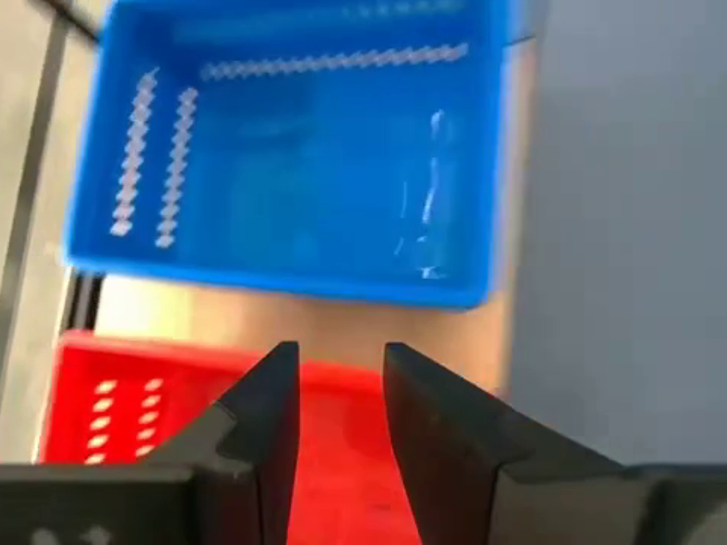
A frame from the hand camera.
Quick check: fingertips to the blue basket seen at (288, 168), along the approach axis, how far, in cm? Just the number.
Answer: 13.7
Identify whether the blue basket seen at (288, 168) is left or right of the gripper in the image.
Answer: left
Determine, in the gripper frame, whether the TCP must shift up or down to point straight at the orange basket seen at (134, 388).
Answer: down
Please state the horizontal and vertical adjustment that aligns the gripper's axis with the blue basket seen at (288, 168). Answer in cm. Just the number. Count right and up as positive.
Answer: -1.5, 2.5
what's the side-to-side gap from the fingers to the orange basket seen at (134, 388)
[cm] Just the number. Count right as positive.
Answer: -8.5
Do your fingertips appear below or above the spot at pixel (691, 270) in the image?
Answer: below
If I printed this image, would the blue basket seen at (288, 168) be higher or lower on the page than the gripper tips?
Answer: higher
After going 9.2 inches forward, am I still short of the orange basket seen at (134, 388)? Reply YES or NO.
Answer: NO
